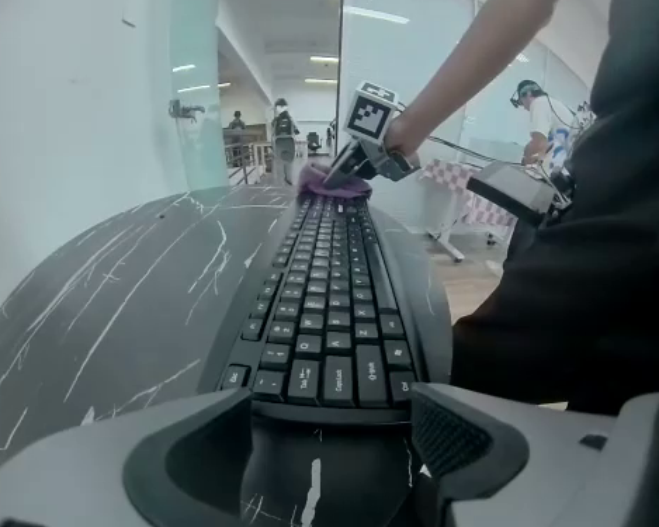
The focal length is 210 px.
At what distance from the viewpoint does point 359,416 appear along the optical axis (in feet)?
0.30

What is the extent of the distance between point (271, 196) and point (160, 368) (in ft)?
1.45

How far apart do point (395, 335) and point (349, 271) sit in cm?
8.1

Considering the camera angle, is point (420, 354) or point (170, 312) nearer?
point (420, 354)

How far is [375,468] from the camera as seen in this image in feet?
0.26

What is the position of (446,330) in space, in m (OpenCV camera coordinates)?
(0.095, 0.054, 0.153)

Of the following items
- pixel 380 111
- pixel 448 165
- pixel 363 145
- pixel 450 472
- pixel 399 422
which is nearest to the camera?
pixel 450 472

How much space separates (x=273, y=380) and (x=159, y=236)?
35.4 cm

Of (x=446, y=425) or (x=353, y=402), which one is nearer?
(x=446, y=425)

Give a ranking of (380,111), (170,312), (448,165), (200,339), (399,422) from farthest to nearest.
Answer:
1. (448,165)
2. (380,111)
3. (170,312)
4. (200,339)
5. (399,422)

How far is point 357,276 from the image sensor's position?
0.19m

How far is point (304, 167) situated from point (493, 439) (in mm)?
435

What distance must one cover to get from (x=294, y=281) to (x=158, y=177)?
0.99m

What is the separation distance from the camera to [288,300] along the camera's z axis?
6.30 inches

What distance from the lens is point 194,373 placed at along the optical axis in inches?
4.87

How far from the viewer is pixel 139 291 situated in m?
0.19

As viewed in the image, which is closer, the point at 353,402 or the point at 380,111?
the point at 353,402

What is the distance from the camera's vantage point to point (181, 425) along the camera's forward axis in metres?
0.04

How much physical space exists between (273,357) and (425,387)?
8.5cm

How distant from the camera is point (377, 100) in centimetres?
26.4

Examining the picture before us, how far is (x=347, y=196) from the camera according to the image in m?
0.41

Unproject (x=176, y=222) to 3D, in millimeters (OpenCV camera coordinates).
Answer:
(-296, -85, 365)

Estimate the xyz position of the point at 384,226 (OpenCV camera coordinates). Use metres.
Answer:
(0.085, -0.058, 0.325)
